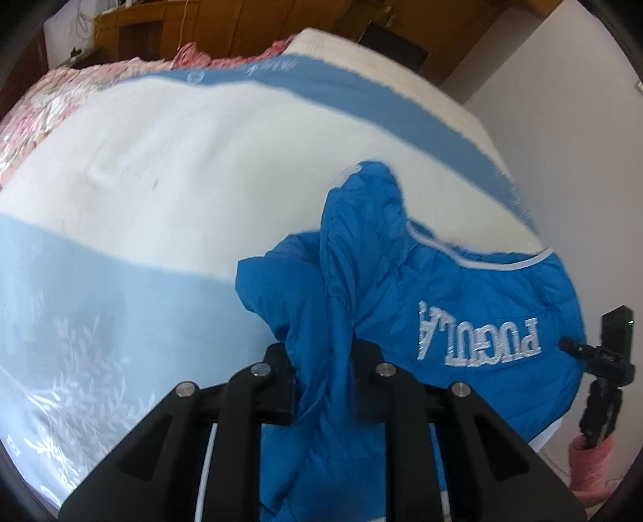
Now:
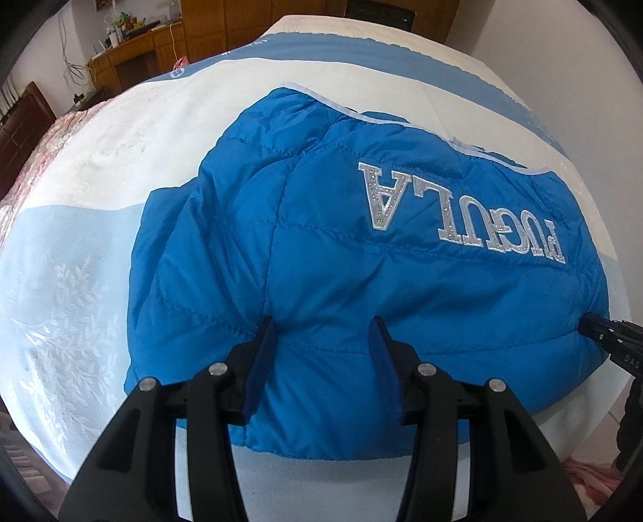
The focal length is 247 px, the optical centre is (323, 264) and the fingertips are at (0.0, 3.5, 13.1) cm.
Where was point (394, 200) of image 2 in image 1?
[428, 335]
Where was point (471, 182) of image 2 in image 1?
[468, 301]
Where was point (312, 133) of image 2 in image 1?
[390, 265]
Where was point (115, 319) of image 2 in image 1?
[151, 398]
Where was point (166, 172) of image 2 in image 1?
[193, 235]
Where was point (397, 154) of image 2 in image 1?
[434, 289]
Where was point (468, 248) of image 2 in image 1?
[457, 368]
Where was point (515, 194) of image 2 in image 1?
[503, 303]
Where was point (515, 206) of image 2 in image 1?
[498, 320]
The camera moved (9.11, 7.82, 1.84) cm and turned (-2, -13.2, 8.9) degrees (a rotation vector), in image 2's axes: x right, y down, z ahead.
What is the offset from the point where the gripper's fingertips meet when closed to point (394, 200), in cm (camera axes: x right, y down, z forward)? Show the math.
Same point in image 1: (428, 335)
Lens distortion: too large to triangulate
Depth ~ 15.0 cm
Right of the camera ~ 4.5 cm
Down from the camera ~ -4.1 cm
From the fingertips = (right, down, depth) - fingertips = (4.5, -4.1, 15.0) - (0.0, 3.5, 13.1) = (4.5, -7.6, 1.9) cm
Between the fingers? no
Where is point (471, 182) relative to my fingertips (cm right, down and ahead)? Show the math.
Same point in image 1: (468, 301)
Lens distortion: too large to triangulate
Depth ~ 18.2 cm
Right of the camera ~ 13.1 cm
Down from the camera ~ -7.2 cm
From the fingertips = (right, down, depth) - fingertips = (13.1, -7.2, 18.2) - (0.0, 3.5, 13.1) = (13.1, -10.7, 5.1) cm
Between the fingers? no
